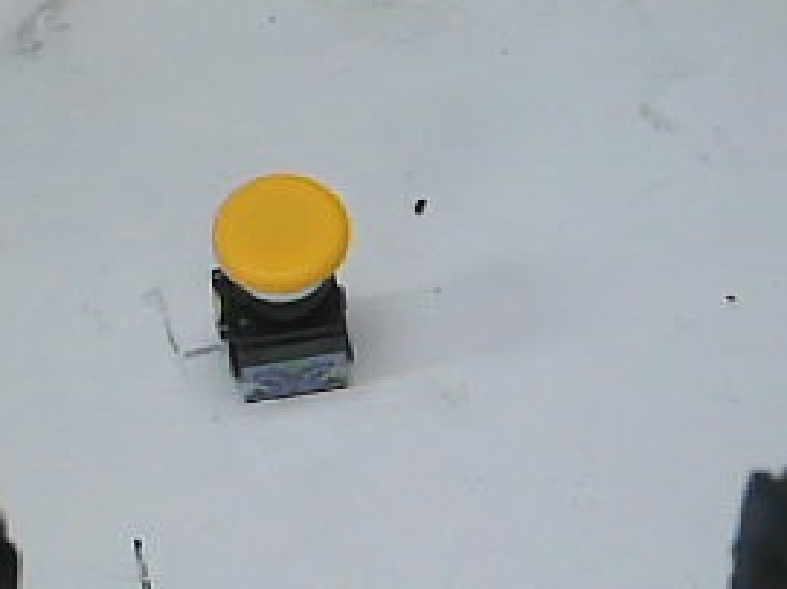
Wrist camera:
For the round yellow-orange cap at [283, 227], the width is 3.6 cm.
